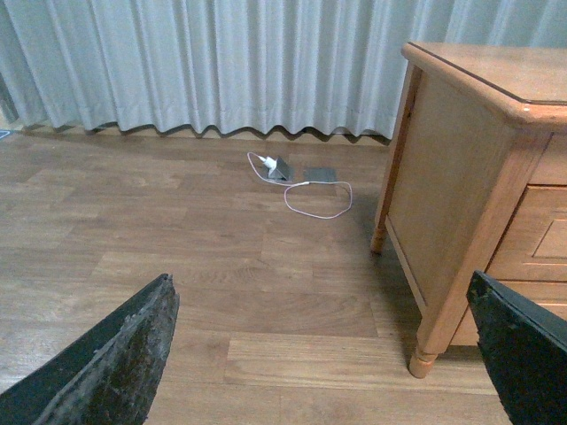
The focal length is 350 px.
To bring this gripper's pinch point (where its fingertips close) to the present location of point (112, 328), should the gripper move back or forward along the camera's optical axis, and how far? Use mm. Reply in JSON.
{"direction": "back", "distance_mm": 27}

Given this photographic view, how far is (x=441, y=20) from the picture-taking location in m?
1.418

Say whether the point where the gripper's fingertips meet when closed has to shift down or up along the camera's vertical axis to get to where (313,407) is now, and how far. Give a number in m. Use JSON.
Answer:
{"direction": "down", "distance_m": 0.313}

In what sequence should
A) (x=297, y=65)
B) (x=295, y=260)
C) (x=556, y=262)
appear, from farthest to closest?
(x=297, y=65)
(x=295, y=260)
(x=556, y=262)

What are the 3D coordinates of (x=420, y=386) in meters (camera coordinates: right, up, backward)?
(0.256, -0.316, -0.656)

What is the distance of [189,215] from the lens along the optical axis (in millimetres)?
1119

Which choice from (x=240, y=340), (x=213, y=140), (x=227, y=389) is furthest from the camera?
(x=213, y=140)

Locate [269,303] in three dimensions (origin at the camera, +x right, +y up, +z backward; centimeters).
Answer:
(-3.2, -20.1, -82.8)

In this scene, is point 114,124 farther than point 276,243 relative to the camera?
Yes

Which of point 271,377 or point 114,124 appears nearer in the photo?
point 271,377

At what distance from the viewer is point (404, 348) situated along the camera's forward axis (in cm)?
72.8

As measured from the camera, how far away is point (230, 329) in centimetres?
75.7

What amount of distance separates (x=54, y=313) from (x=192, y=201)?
53.4 cm

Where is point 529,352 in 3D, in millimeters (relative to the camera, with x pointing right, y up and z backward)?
(53, -29, -76)

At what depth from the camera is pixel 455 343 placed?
1.917ft

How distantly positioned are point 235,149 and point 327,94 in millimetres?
483

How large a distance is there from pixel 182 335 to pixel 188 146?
104.5 cm

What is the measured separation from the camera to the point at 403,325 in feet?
2.554

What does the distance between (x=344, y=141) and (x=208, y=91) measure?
66.5cm

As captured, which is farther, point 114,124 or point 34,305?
point 114,124

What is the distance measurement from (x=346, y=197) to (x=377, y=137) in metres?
0.629

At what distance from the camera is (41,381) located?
0.063m

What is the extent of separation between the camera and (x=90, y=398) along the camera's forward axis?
67mm

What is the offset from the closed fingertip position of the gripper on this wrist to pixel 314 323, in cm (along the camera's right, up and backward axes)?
(6.0, -21.3, -67.9)

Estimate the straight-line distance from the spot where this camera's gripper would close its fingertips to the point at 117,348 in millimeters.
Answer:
52

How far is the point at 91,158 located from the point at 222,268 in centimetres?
91.8

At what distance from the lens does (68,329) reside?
2.447 ft
